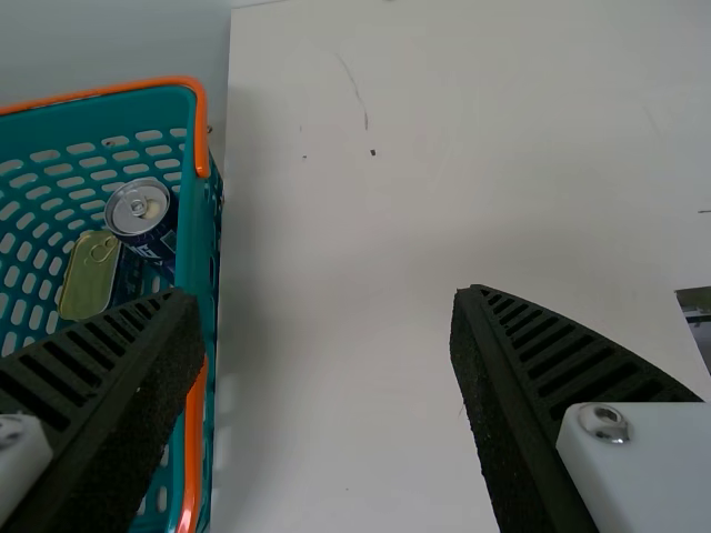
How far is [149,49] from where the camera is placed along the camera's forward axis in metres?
0.500

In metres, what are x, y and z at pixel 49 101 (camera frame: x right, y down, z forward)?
(-0.269, -0.139, 0.377)

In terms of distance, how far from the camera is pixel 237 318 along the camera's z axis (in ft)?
1.022

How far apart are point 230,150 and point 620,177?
32.0 cm

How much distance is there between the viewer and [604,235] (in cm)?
31.1

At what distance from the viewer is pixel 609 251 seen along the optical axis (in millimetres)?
306

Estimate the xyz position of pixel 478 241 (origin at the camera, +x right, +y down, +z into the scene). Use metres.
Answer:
(0.090, -0.013, 0.319)

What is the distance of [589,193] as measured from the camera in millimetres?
327

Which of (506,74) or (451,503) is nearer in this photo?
(451,503)

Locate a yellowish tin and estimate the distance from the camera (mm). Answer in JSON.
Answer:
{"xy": [91, 272], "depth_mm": 452}

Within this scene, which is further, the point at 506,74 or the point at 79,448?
the point at 506,74

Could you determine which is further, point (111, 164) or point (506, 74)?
point (111, 164)

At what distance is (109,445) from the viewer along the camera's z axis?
0.071 m

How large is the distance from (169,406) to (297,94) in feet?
1.170

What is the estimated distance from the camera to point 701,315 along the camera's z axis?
0.285m

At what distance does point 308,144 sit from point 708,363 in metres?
0.329

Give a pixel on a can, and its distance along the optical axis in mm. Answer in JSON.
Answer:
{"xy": [140, 209], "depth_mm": 348}

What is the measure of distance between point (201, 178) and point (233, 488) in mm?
204

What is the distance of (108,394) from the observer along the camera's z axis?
0.258ft
